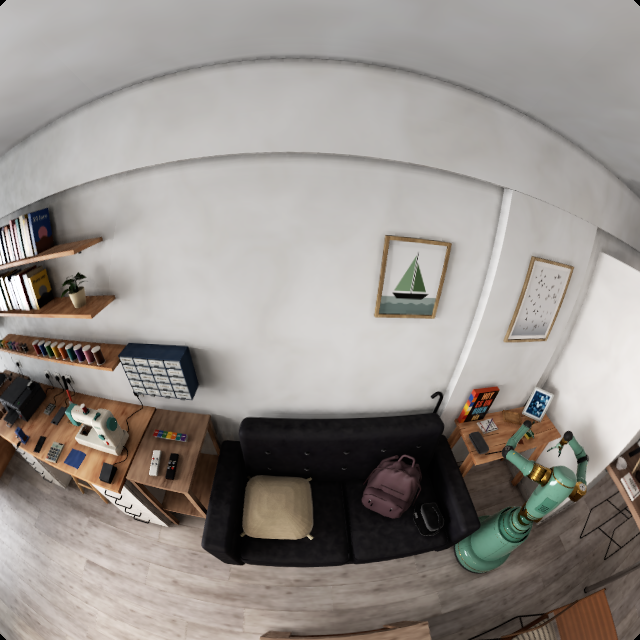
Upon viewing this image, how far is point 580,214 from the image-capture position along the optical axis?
0.931 m

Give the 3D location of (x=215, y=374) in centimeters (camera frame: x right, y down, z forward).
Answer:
(-58.4, 30.5, 141.2)

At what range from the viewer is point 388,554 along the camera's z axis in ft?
3.522

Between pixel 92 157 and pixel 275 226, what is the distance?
94.6 centimetres

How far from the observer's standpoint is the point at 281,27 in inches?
17.16

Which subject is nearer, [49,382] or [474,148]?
[474,148]

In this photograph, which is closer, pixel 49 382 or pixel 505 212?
pixel 505 212

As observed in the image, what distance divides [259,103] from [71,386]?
2283 mm

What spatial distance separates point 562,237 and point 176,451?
2.474 m

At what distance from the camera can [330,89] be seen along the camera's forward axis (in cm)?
72.5

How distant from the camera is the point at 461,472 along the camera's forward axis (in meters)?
1.441

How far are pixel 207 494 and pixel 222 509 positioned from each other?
422mm

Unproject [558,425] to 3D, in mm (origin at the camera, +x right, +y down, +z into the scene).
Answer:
(1885, 834, 1426)

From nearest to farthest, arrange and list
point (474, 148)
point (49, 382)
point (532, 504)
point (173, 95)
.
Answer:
point (173, 95)
point (474, 148)
point (532, 504)
point (49, 382)

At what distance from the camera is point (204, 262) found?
110.0cm

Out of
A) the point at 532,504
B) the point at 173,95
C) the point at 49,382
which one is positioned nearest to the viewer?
the point at 173,95

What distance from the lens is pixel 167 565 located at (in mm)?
1110

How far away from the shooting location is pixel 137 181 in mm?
885

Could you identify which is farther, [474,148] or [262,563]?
[262,563]

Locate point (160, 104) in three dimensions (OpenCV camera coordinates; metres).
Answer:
(-0.624, -0.844, 0.685)

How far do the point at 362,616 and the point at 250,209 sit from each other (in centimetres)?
239.6

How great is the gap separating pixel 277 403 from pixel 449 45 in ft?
5.973

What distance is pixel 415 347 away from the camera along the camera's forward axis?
1.379 meters
